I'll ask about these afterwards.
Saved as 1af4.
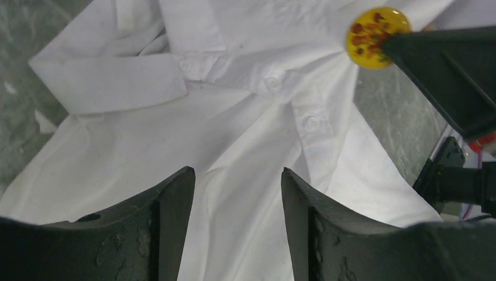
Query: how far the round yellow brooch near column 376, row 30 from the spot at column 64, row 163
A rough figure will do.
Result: The distance is about 11 in.
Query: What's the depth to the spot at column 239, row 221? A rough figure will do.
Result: The spot at column 239, row 221 sits about 10 in away.
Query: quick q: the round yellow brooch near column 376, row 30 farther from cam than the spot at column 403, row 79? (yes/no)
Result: no
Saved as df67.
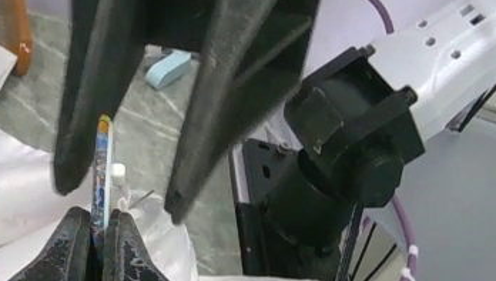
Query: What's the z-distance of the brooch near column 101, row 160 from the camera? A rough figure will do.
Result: Looks like 5 in.
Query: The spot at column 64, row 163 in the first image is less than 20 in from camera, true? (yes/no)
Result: yes
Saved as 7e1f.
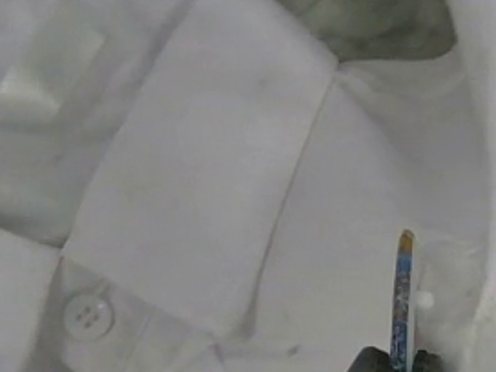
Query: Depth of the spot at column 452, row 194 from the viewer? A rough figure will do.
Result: I'd estimate 9 in.
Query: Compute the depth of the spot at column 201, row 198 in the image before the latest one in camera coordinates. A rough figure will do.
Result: Roughly 20 in from the viewpoint.
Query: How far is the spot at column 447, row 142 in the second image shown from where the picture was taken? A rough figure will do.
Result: It's 30 in away.
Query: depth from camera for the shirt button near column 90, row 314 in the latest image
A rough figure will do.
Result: Looks like 9 in.
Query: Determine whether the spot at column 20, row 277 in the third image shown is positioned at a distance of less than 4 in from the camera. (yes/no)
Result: no
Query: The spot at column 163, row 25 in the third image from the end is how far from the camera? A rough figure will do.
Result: The camera is 10 in from the spot at column 163, row 25 in the third image from the end.
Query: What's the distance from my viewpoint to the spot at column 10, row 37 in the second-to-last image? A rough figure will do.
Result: Depth: 21 in.
